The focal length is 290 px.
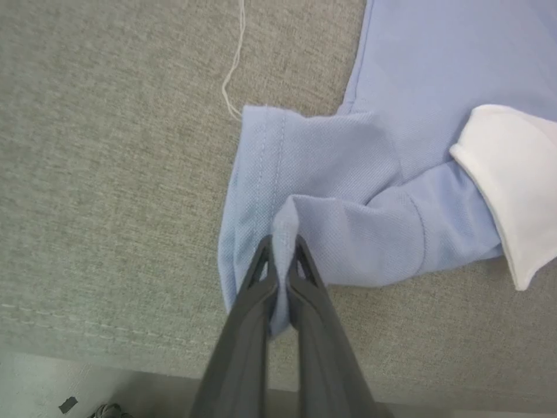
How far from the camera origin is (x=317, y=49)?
0.468 feet

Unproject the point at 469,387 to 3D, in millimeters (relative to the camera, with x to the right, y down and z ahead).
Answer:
(133, 125, 190)

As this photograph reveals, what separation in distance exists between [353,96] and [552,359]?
0.868 feet

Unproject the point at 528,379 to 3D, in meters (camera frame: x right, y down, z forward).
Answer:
(0.195, 0.134, 0.207)

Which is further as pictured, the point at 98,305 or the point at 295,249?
the point at 98,305

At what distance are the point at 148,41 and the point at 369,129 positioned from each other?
0.10m

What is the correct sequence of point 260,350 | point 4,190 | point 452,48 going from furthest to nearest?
point 452,48
point 4,190
point 260,350

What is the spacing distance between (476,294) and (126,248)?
0.20 meters

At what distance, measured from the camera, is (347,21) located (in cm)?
15.0

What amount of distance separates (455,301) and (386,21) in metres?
0.17

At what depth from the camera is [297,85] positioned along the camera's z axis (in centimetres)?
13.9

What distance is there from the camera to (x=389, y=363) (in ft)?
0.55

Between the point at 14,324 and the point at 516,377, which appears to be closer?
the point at 14,324

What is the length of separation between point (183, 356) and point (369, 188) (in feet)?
0.39

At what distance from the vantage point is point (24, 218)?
0.365ft

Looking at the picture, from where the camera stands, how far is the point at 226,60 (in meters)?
0.13

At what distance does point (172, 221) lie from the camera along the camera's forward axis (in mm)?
125

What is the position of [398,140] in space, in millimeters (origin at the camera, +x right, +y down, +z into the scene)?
(64, -36, 148)

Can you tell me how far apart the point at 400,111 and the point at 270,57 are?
7.5 centimetres

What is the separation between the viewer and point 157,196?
0.12 m

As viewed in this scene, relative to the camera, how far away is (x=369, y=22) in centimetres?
15.0

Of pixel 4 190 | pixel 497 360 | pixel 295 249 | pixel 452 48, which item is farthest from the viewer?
pixel 497 360

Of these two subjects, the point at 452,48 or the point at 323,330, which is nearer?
the point at 323,330
